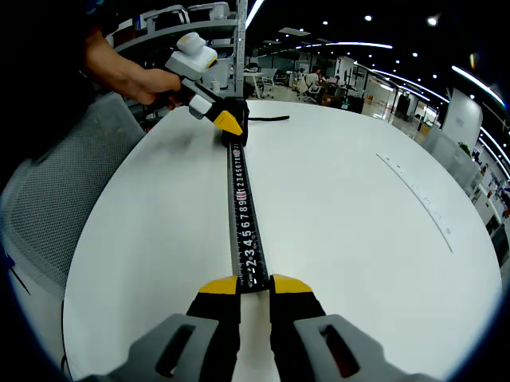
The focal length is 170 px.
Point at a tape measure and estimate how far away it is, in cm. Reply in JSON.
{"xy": [252, 272], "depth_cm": 12.1}
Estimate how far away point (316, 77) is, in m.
3.664
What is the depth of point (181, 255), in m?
0.141
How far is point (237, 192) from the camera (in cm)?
19.2
